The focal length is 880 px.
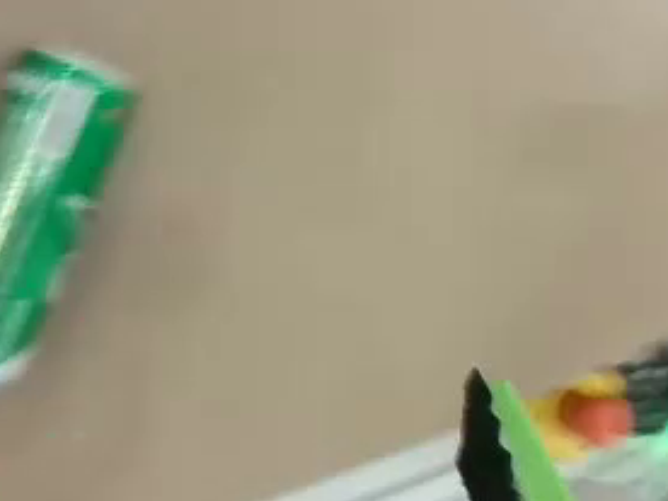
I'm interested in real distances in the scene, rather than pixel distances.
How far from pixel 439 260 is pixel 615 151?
138 mm

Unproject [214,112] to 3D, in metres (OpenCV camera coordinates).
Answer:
(-0.053, -0.062, 0.388)

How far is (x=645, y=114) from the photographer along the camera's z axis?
511 mm

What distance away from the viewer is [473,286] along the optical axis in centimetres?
46.6

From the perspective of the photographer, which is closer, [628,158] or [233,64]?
[233,64]

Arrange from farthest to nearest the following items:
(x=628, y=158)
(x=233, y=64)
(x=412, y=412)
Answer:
(x=628, y=158)
(x=412, y=412)
(x=233, y=64)

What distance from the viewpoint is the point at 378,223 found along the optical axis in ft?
1.427

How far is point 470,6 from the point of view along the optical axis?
444 mm

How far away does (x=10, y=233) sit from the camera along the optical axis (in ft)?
1.014

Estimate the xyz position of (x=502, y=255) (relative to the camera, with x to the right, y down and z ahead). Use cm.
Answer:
(9.2, 0.3, 47.2)

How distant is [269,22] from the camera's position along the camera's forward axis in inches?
15.55

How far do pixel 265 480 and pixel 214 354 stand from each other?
2.88 inches

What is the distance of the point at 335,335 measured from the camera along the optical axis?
1.418 ft

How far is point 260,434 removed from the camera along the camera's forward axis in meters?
0.421

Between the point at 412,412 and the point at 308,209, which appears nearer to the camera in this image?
the point at 308,209

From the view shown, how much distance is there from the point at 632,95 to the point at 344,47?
0.197m

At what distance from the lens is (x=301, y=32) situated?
40.3 centimetres

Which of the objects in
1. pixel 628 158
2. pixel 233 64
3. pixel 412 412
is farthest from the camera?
pixel 628 158

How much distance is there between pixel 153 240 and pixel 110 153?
0.208ft

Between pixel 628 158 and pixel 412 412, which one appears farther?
pixel 628 158

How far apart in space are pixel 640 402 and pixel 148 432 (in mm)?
440

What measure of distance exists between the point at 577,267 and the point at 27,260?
1.035ft

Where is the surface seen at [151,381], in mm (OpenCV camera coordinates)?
(-82, 60, 393)
